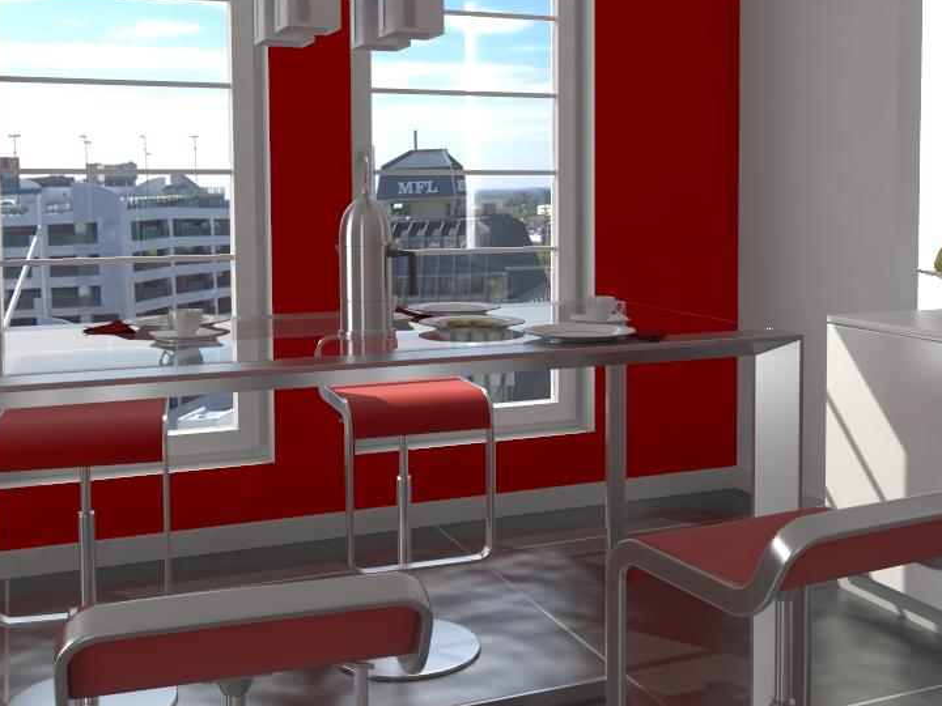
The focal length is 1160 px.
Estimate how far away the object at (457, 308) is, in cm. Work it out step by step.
Edges: (405, 309), (496, 309)
Real size ≈ 20.9 cm
Apparent size = 496 - 405 = 91 px
Depth = focal length × real size / apparent size = 1160 × 20.9 / 91 = 266.4 cm
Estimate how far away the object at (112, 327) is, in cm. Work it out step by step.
Edges: (84, 329), (135, 330)
Real size ≈ 10.3 cm
Apparent size = √((135 - 84)² + (330 - 329)²) = 51 px
Depth = focal length × real size / apparent size = 1160 × 10.3 / 51 = 234.3 cm
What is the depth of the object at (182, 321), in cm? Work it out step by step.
Edges: (166, 317), (203, 317)
Real size ≈ 7.0 cm
Apparent size = 203 - 166 = 37 px
Depth = focal length × real size / apparent size = 1160 × 7.0 / 37 = 219.5 cm
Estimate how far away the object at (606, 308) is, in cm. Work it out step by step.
Edges: (585, 305), (625, 307)
Real size ≈ 8.4 cm
Apparent size = √((625 - 585)² + (307 - 305)²) = 40 px
Depth = focal length × real size / apparent size = 1160 × 8.4 / 40 = 243.6 cm
